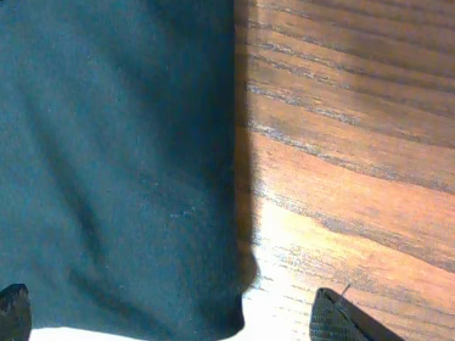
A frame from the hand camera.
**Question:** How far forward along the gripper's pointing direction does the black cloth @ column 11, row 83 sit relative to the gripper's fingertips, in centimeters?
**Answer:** 10.5

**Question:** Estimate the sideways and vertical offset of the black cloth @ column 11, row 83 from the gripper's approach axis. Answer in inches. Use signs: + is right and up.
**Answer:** -2.9, 1.4

